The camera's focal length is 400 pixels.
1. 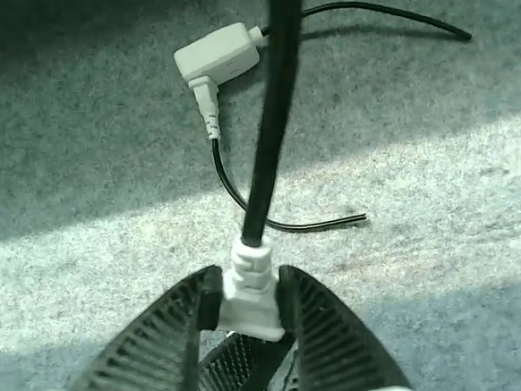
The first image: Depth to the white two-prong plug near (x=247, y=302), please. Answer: approx. 11.3 cm
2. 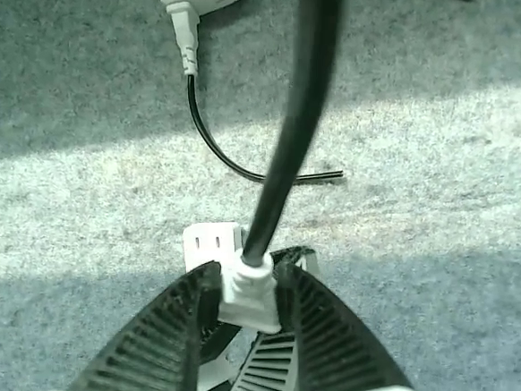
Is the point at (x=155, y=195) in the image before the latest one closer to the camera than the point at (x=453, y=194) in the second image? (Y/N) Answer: N
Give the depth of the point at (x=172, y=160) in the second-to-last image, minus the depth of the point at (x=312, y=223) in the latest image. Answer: 4.1 cm
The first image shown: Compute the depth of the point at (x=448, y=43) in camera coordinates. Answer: approx. 24.0 cm
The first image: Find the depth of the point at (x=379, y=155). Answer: approx. 24.2 cm
